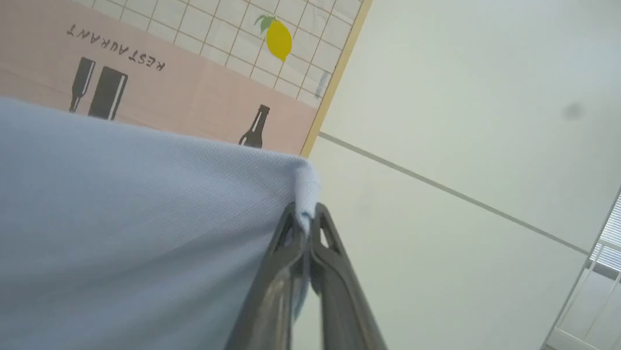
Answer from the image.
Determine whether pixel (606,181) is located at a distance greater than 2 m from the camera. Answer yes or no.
No
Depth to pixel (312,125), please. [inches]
Close to 23.4 in.
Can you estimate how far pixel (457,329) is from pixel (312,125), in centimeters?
Just about 94.1 cm.
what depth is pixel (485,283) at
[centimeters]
That's 101.3 cm.
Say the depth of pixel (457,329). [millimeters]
It's roughly 1019 mm from the lens.
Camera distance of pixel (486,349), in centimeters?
Its depth is about 106.4 cm.
